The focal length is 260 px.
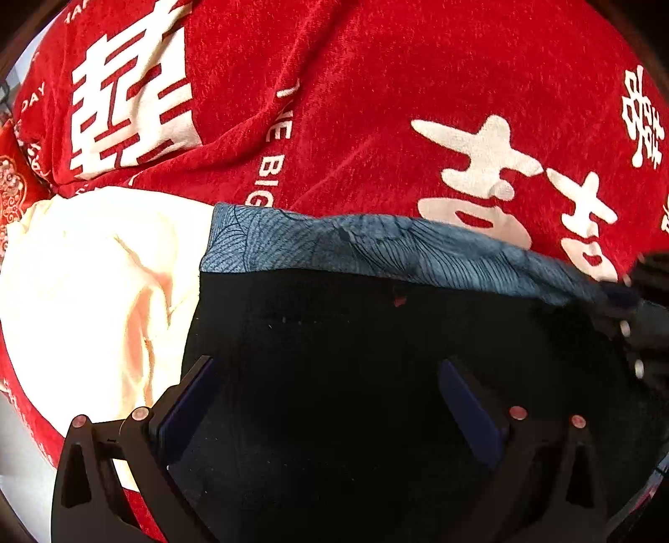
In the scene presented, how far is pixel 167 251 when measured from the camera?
21.3cm

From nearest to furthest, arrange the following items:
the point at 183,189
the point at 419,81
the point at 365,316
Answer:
the point at 365,316 → the point at 419,81 → the point at 183,189

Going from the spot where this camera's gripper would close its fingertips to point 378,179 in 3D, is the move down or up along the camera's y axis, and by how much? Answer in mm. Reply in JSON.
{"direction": "up", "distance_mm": 145}

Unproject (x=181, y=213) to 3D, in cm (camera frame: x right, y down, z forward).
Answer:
(-16.0, -7.6, 24.0)

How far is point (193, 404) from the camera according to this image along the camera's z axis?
0.275ft

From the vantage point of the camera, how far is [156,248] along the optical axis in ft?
0.692

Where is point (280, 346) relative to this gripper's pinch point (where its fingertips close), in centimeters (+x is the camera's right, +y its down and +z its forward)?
(-3.0, 0.5, 2.4)

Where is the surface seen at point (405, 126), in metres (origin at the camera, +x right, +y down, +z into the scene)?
(0.081, -0.166, 0.228)

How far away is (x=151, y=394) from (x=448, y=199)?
331 millimetres

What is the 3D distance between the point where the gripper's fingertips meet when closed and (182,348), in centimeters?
12.9

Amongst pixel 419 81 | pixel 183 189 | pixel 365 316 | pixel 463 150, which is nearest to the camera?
pixel 365 316

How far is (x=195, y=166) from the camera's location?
0.870ft

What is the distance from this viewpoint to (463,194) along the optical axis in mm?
242

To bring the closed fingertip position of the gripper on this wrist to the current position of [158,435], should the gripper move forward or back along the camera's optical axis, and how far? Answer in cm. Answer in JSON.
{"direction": "back", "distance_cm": 7.4}

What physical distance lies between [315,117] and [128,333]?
27.8 cm

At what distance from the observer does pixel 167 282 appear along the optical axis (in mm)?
198

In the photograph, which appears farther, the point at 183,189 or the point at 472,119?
the point at 183,189

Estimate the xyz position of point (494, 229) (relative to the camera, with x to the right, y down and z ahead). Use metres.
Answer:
(0.167, -0.054, 0.216)

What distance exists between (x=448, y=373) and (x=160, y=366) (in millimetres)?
201

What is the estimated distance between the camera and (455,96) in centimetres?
18.7

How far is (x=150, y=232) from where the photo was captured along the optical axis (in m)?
0.219

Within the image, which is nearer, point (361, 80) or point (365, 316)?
point (365, 316)

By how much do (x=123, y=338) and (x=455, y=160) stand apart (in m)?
0.357

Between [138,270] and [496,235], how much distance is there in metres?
0.339

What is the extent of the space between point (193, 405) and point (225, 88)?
0.330 metres

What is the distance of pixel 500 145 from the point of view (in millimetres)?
205
